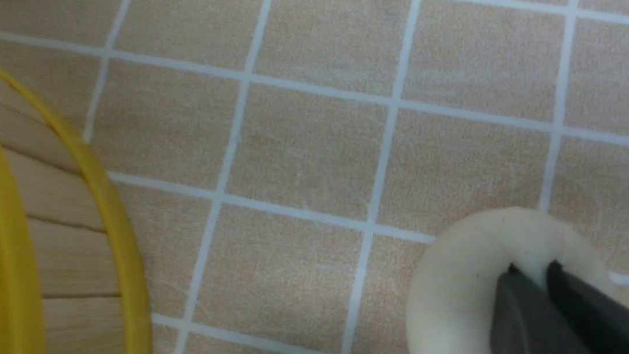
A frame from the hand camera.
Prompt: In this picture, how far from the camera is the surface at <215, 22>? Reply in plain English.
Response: The camera's distance to the surface at <215, 22> comes out to 186 millimetres.

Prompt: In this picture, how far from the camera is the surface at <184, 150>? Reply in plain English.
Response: The camera's distance to the surface at <184, 150> comes out to 178 millimetres.

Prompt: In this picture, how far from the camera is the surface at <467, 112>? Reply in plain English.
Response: The camera's distance to the surface at <467, 112> comes out to 167 millimetres.

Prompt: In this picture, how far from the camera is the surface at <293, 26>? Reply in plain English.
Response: The camera's distance to the surface at <293, 26> comes out to 182 millimetres.

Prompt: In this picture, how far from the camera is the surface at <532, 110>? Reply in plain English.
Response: The camera's distance to the surface at <532, 110> comes out to 165 millimetres.

